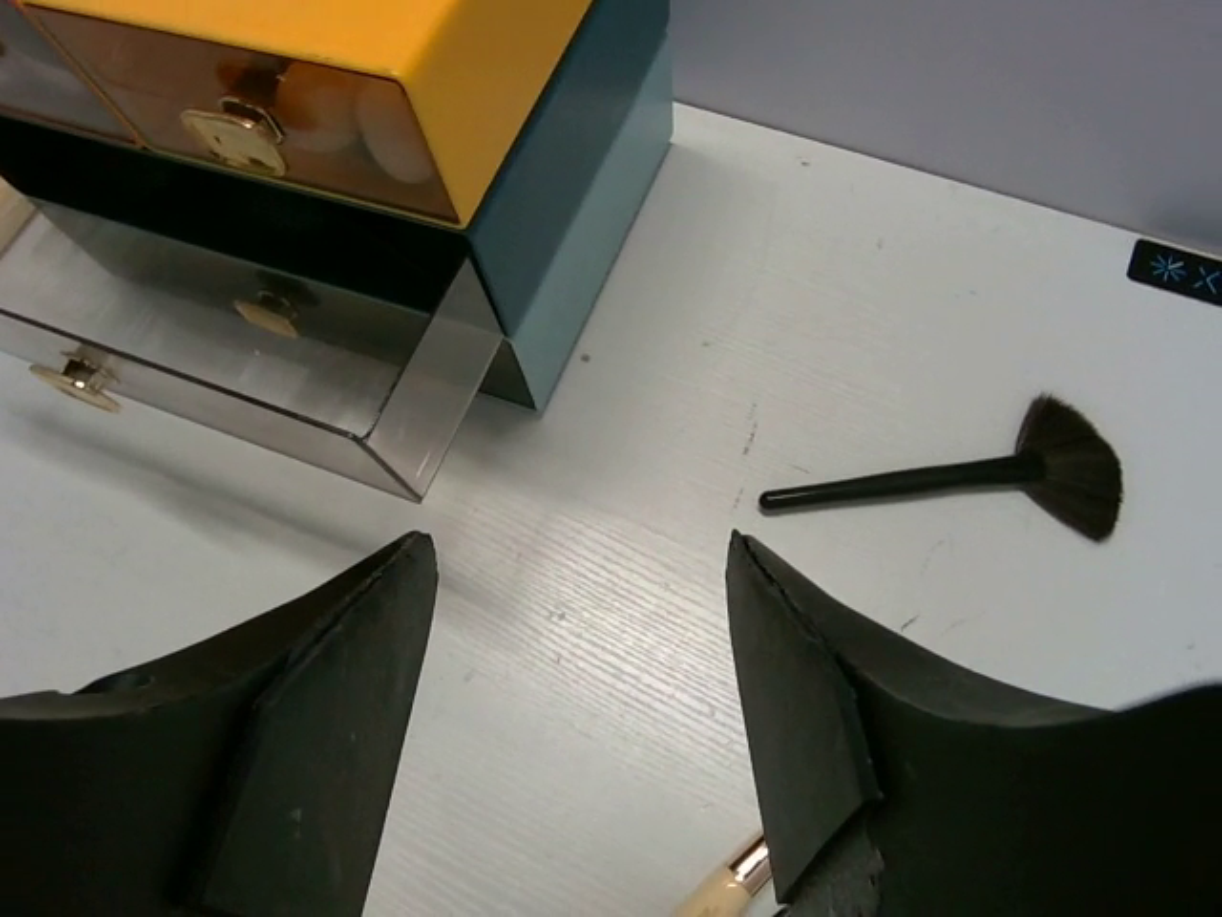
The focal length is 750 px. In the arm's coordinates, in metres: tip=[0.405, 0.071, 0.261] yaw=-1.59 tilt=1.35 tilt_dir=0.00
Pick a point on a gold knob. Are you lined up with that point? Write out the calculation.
Gold knob: pixel (83, 381)
Going straight down, the gripper lands at: (643, 724)
Offset right in the picture ~ -0.243 m
Offset up in the picture ~ 0.130 m
Picture right, in the arm's axes = (cos(yaw), sin(yaw)) = (cos(-1.59), sin(-1.59)) = (-0.019, -1.000)
Picture up, in the arm's axes = (-sin(yaw), cos(yaw)) = (1.000, -0.019)
Move = offset right * picture right + offset up * picture up = -0.243 * (-0.019, -1.000) + 0.130 * (1.000, -0.019) = (0.135, 0.241) m
Target = tip + move = (0.405, 0.071) + (0.135, 0.241) = (0.540, 0.312) m
Distance to move = sqrt(0.135**2 + 0.241**2) = 0.276 m
Lined up (within 0.02 m)? 0.276 >= 0.02, so no
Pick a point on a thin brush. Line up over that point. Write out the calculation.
Thin brush: pixel (1062, 463)
Going straight down, the gripper lands at: (643, 724)
Offset right in the picture ~ 0.226 m
Offset up in the picture ~ 0.128 m
Picture right, in the arm's axes = (cos(yaw), sin(yaw)) = (cos(-1.59), sin(-1.59)) = (-0.019, -1.000)
Picture up, in the arm's axes = (-sin(yaw), cos(yaw)) = (1.000, -0.019)
Move = offset right * picture right + offset up * picture up = 0.226 * (-0.019, -1.000) + 0.128 * (1.000, -0.019) = (0.124, -0.228) m
Target = tip + move = (0.405, 0.071) + (0.124, -0.228) = (0.529, -0.157) m
Distance to move = sqrt(0.124**2 + (-0.228)**2) = 0.260 m
Lined up already (within 0.02 m)? 0.260 >= 0.02, so no
